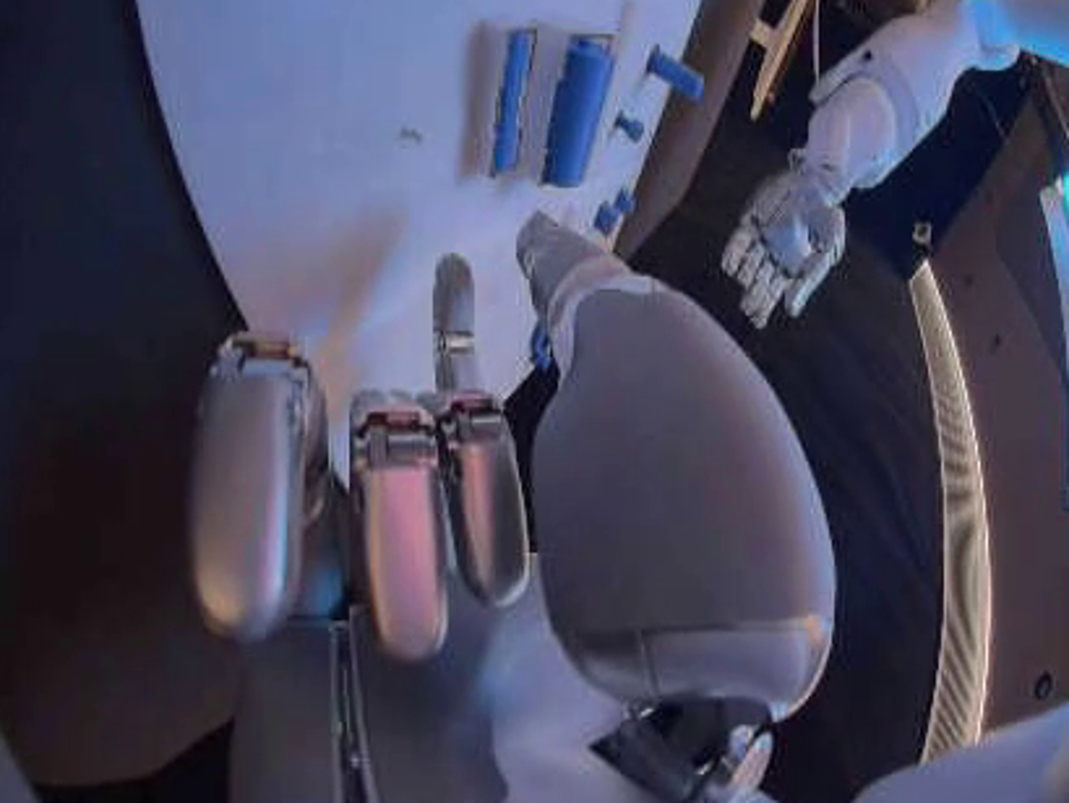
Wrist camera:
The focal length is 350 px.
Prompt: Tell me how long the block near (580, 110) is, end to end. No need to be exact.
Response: 7 centimeters

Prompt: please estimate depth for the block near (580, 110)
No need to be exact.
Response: 16 centimeters

